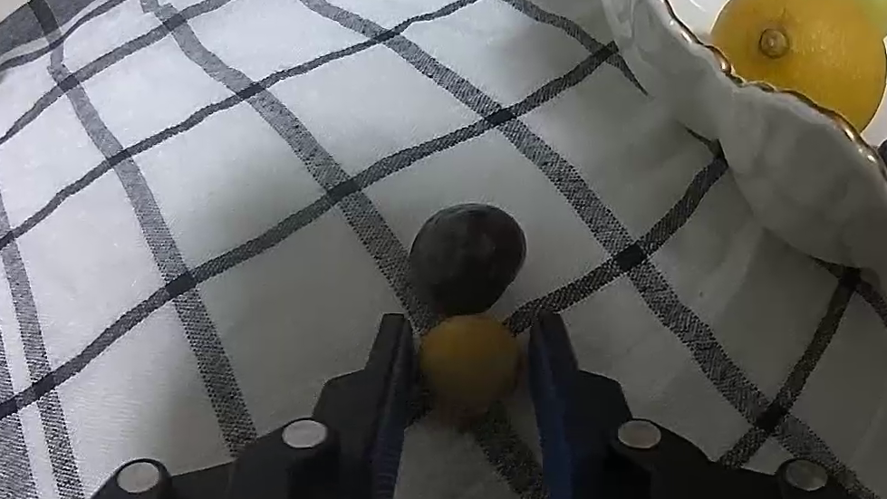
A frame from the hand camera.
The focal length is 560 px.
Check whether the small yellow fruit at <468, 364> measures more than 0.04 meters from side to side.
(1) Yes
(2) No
2
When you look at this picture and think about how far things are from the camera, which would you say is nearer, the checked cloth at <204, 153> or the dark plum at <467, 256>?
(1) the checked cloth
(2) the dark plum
2
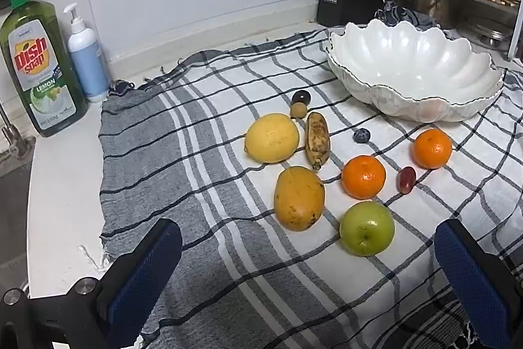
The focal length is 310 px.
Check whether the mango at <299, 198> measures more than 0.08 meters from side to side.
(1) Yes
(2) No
2
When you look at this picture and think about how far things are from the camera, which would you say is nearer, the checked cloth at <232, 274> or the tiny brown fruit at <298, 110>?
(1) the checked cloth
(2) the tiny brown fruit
1
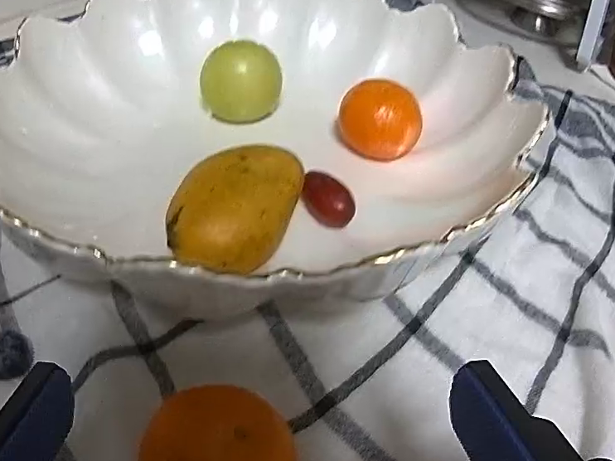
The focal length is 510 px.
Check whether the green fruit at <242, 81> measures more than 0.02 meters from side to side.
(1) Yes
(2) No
1
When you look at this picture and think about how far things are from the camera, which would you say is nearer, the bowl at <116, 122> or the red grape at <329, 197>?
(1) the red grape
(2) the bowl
1
